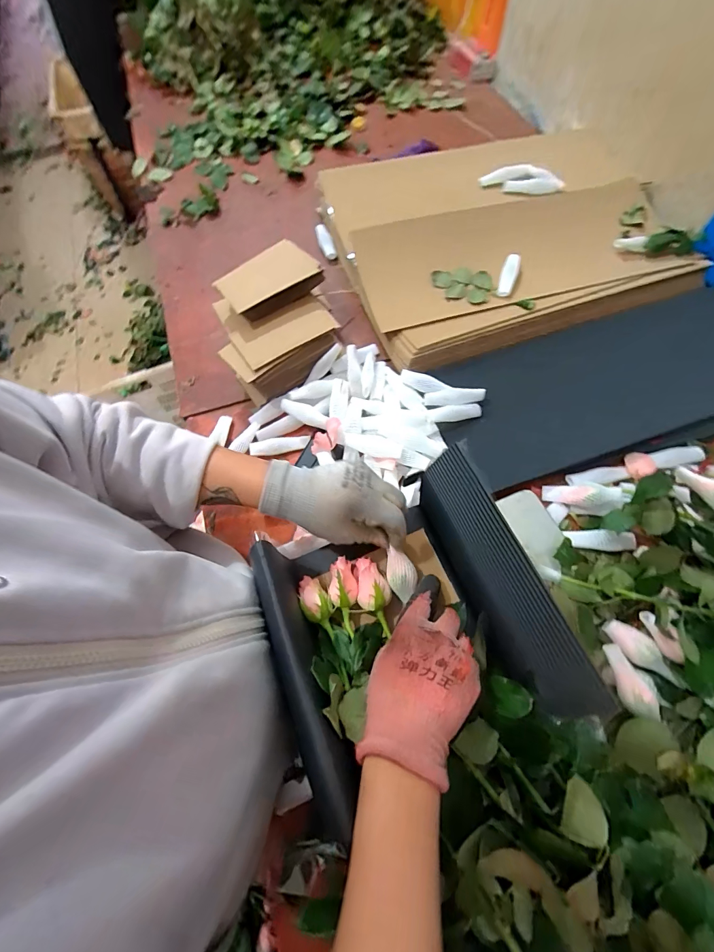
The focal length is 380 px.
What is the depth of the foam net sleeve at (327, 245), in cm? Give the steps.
Edges: (318, 223), (332, 261)
Physical span ~ 7.9 cm
Apparent span = sqrt((332 - 318)**2 + (261 - 223)**2) = 40 px
Distance from the camera = focal length * physical span / apparent span = 380 * 7.9 / 40 = 75.0 cm
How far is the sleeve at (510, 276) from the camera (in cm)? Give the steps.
Edges: (516, 253), (501, 298)
Physical span ~ 7.6 cm
Apparent span = sqrt((516 - 501)**2 + (298 - 253)**2) = 47 px
Distance from the camera = focal length * physical span / apparent span = 380 * 7.6 / 47 = 61.4 cm
